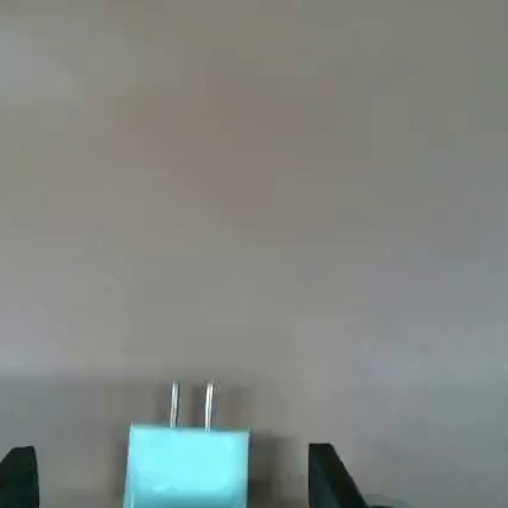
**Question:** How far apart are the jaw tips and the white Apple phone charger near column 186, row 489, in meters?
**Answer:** 0.014 m.

